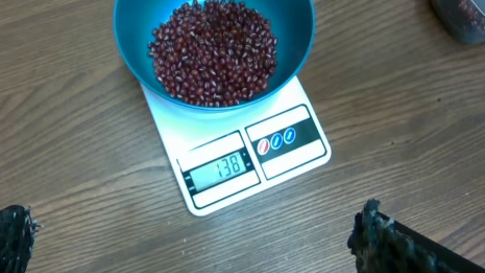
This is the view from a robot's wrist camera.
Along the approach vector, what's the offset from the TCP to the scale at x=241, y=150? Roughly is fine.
About 8 inches.
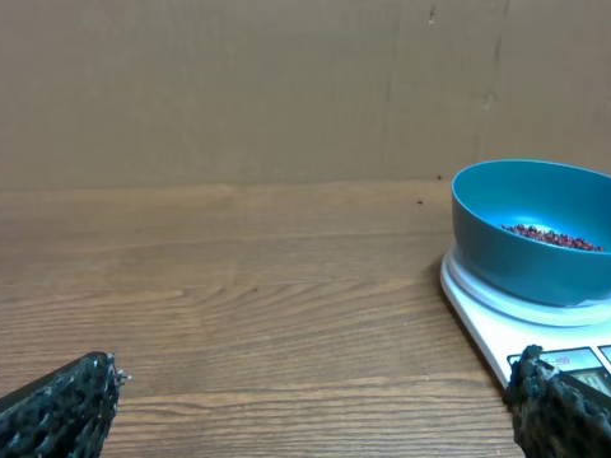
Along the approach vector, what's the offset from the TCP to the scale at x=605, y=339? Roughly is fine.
About 7 inches.
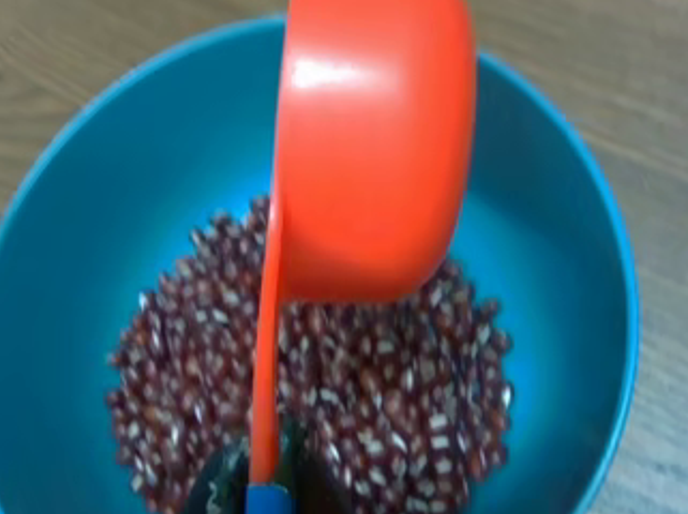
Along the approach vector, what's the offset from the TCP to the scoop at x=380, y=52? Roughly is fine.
About 1 inch.
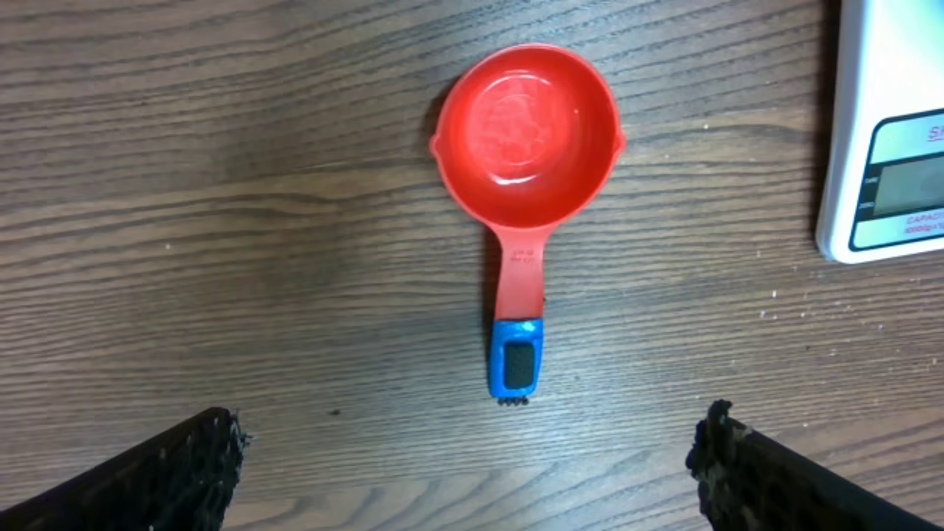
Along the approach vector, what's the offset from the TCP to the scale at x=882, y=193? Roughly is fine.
About 4 inches.
